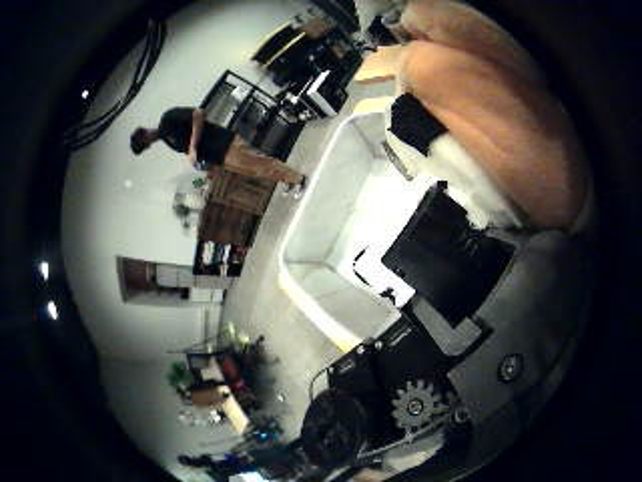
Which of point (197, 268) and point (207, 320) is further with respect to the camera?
point (207, 320)

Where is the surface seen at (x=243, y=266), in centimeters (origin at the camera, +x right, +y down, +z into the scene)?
(-126.2, 48.7, 237.8)

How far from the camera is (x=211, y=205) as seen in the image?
1.677 m

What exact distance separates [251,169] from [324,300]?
138.0 centimetres

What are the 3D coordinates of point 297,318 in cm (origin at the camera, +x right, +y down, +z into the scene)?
(-21.3, 83.3, 143.8)

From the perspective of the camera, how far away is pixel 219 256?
204.6 cm

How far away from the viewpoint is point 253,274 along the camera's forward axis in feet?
6.947

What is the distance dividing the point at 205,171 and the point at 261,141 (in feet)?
2.927

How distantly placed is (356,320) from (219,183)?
2.065m

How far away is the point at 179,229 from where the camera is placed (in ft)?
5.444

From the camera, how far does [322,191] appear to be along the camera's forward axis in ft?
0.970

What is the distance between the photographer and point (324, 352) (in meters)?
1.176

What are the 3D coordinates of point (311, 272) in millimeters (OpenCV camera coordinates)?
(-15, 76, 325)

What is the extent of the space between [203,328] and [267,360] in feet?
6.679

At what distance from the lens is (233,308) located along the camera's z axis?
2.456 m

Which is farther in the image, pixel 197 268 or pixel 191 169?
pixel 197 268

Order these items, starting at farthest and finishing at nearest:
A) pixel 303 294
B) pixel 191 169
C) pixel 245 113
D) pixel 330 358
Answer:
pixel 245 113
pixel 191 169
pixel 330 358
pixel 303 294

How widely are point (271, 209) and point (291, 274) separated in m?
1.955

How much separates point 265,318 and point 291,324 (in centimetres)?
52.4

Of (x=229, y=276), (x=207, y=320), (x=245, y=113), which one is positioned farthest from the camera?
(x=207, y=320)

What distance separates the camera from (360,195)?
37.7 cm

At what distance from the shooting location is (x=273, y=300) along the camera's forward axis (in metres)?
1.730

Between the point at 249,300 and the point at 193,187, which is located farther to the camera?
the point at 249,300
